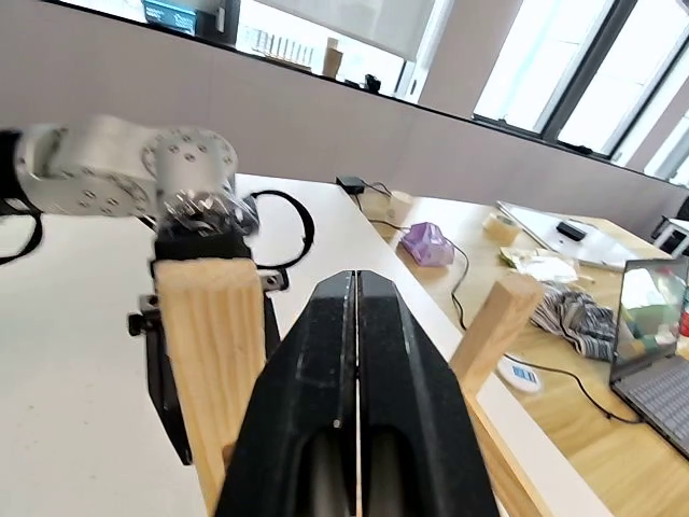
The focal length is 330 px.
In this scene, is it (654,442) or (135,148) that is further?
(654,442)

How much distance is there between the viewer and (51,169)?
228 mm

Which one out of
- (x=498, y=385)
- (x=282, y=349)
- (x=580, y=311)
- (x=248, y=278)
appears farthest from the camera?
(x=580, y=311)

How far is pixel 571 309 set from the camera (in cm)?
71.5

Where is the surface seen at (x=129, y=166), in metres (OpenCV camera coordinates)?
(-0.160, -0.072, 0.235)

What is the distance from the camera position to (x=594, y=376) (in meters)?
0.624

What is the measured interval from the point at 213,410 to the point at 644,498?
0.591 m

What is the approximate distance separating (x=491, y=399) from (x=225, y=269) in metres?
0.481

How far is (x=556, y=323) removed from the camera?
70.7cm

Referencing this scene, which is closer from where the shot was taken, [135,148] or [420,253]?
[135,148]

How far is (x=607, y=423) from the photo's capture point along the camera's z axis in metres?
0.530

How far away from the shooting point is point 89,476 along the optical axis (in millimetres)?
284

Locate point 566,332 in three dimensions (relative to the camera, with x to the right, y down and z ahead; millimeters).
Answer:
(453, 139, 697)

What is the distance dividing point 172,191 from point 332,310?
193 millimetres

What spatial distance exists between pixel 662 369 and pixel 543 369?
329 millimetres

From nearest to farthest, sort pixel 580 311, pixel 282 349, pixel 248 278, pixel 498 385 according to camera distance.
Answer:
pixel 282 349 < pixel 248 278 < pixel 498 385 < pixel 580 311

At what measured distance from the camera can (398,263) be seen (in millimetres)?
770

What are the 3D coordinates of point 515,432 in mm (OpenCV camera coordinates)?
(222, 227, 451)

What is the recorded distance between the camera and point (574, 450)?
1.541 ft

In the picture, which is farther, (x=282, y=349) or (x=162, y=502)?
(x=162, y=502)

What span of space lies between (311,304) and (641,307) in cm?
81.0

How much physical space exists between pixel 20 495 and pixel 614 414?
2.541 feet

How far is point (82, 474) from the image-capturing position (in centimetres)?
28.4
